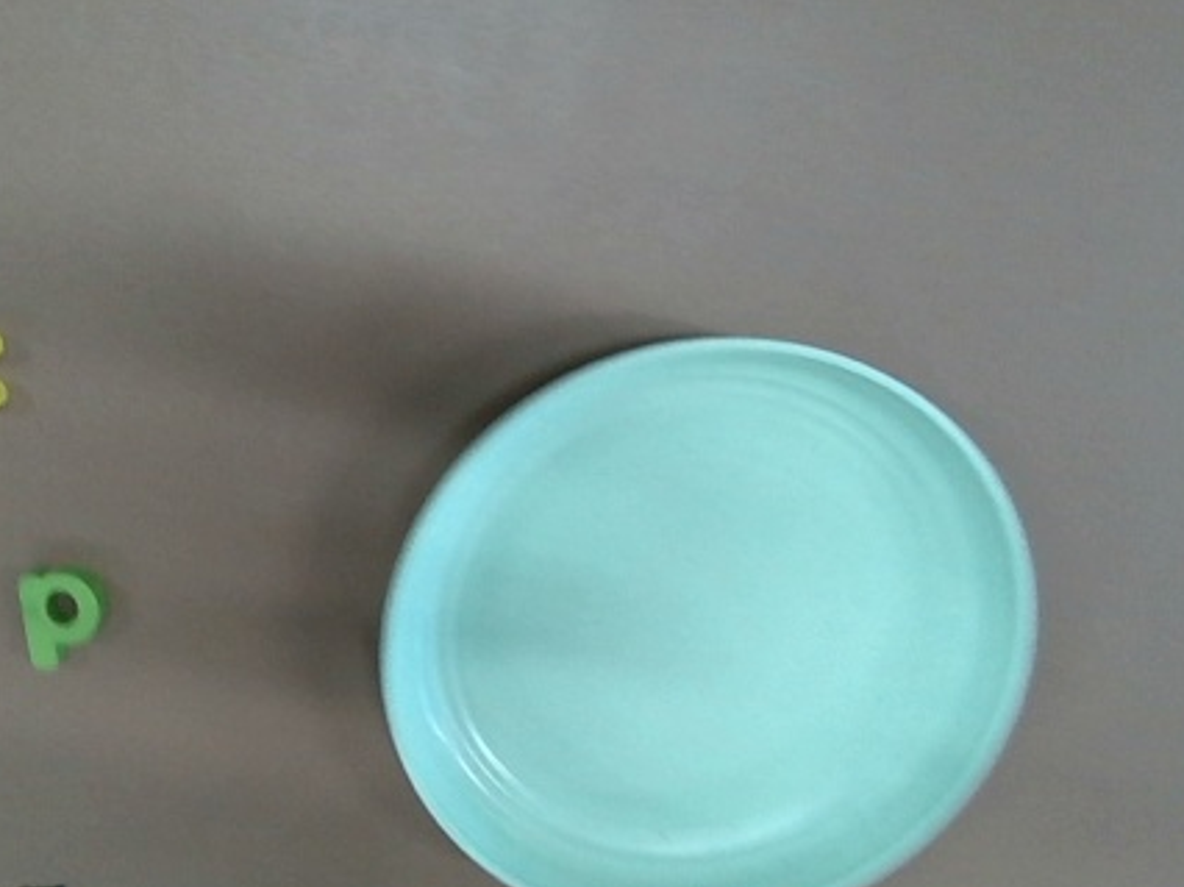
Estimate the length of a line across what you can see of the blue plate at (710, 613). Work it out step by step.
Physical span ≈ 19.7 cm
Opposite edges: (381, 679), (1033, 588)
Span in pixels = √((1033 - 381)² + (679 - 588)²) = 658 px
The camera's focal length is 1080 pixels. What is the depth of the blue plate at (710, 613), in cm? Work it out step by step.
Depth = focal length · physical span / span in pixels = 1080 · 19.7 / 658 = 32.3 cm
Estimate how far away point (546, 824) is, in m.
0.36
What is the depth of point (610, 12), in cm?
29.1
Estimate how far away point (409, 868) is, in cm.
37.7
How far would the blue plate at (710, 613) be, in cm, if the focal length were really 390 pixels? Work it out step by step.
Depth = focal length · physical span / span in pixels = 390 · 19.7 / 658 = 11.7 cm
